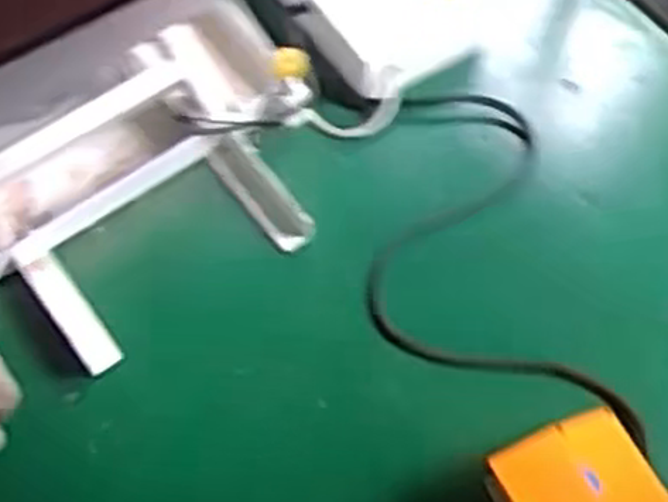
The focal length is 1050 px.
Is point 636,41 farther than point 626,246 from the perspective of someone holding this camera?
Yes

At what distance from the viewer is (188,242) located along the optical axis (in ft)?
5.715

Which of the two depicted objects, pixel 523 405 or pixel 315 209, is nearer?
pixel 523 405

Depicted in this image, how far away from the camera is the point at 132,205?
175.1 cm

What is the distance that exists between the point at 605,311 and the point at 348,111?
554 mm

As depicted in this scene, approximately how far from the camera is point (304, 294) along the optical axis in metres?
1.721

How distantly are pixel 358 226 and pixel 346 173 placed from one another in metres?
0.107

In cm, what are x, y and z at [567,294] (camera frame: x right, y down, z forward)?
(36.8, 6.9, 167.6)

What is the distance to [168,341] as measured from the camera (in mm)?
1675

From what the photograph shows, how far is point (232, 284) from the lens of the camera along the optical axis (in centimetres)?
172.2

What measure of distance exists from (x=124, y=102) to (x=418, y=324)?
0.617 metres

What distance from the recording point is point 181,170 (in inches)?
69.94

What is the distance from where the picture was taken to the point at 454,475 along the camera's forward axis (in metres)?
1.608

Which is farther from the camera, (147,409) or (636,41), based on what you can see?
(636,41)

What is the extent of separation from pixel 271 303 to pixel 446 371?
30.2 centimetres

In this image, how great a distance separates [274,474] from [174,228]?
442 millimetres

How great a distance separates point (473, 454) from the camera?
5.248ft

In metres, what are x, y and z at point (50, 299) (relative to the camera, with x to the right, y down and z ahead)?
(-0.451, 0.076, 1.648)

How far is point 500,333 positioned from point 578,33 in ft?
2.061

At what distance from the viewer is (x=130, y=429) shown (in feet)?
5.249

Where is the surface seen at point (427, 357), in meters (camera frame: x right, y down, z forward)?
(0.147, 0.167, 1.665)
